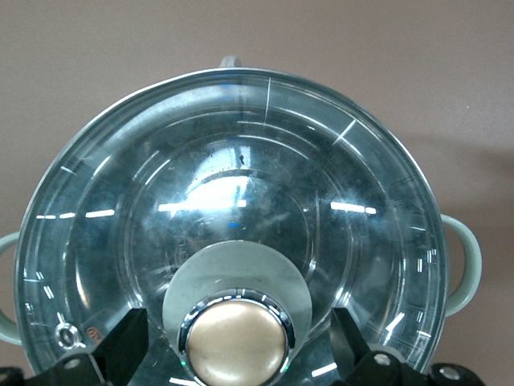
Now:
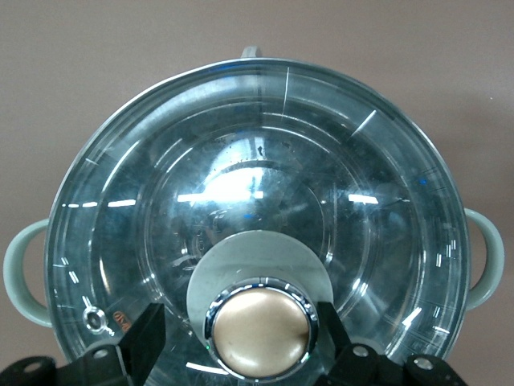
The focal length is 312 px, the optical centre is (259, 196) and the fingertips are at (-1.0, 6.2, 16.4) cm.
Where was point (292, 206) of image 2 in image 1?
[275, 214]
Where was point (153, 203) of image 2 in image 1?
[133, 214]
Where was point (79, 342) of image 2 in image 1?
[52, 361]
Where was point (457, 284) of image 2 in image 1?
[436, 288]
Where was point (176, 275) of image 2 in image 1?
[157, 285]
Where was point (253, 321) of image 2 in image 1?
[228, 334]
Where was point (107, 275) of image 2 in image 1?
[84, 288]
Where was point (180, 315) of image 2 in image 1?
[159, 326]
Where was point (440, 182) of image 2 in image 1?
[417, 189]
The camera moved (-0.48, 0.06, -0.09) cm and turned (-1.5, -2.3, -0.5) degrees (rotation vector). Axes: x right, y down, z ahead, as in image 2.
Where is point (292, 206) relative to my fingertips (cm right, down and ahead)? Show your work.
In image 1: (275, 214)
Lens distortion: small
With the camera's turn undone = (275, 214) rotated by (1.5, 2.3, 0.5) degrees = (287, 206)
Shift in x = 287 - 292 = -5 px, too small to triangulate
Estimated depth ≈ 19.6 cm
Right of the camera = (x - centre x) × depth / focal length = (292 - 259) × 19.6 / 312 = 2.1 cm
Down from the camera = (y - centre y) × depth / focal length = (206 - 196) × 19.6 / 312 = 0.6 cm
From the fingertips = (right, down, depth) - fingertips = (2.1, 0.6, 19.6) - (-1.0, 6.2, 16.4) = (3.1, -5.6, 3.2) cm
Would closing now pinch that exact spot? no
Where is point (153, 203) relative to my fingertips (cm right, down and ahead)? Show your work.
In image 1: (133, 214)
Lens distortion: small
With the camera's turn undone = (133, 214) rotated by (1.5, 2.3, 0.5) degrees = (147, 205)
Shift in x = 147 - 153 = -6 px, too small to triangulate
Estimated depth ≈ 18.9 cm
Right of the camera = (x - centre x) × depth / focal length = (153 - 259) × 18.9 / 312 = -6.4 cm
Down from the camera = (y - centre y) × depth / focal length = (203 - 196) × 18.9 / 312 = 0.4 cm
From the fingertips = (right, down, depth) - fingertips = (-6.4, 0.4, 18.9) - (-1.0, 6.2, 16.4) = (-5.4, -5.8, 2.5) cm
Would closing now pinch that exact spot? no
